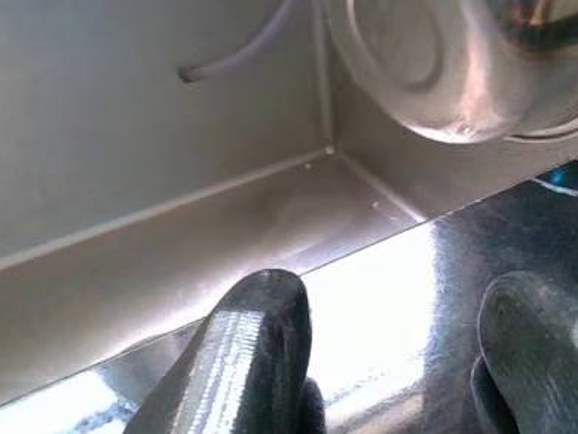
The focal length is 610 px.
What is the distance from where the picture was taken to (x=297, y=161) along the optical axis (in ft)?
2.098

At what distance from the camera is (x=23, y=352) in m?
0.470

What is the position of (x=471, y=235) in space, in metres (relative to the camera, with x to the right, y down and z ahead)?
(0.041, 0.004, 0.128)

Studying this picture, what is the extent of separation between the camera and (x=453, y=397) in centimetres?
9.3

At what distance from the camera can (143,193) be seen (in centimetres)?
58.3

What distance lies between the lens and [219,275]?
0.518 meters

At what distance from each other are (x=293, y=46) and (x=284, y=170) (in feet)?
0.416

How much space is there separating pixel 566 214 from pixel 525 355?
66 mm

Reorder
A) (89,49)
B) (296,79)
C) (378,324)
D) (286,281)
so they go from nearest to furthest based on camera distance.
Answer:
1. (286,281)
2. (378,324)
3. (89,49)
4. (296,79)

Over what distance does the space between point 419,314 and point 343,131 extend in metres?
0.504

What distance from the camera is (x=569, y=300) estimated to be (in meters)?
0.072

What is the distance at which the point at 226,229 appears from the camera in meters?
0.568

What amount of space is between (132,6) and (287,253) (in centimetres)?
23.5

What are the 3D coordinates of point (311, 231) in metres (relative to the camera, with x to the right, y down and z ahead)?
(0.022, 0.013, 0.551)

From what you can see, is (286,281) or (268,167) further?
(268,167)

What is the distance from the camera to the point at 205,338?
0.233 feet

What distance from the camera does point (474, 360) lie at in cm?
9.9

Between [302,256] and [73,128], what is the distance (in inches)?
8.60

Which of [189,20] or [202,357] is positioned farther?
[189,20]

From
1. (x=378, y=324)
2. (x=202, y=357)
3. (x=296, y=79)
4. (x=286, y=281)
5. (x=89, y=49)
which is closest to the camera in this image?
(x=202, y=357)

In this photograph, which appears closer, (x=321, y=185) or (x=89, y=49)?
(x=89, y=49)

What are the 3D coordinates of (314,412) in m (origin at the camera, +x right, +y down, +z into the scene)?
(0.004, 0.032, 0.095)

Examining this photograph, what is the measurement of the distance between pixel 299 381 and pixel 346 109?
1.694 feet
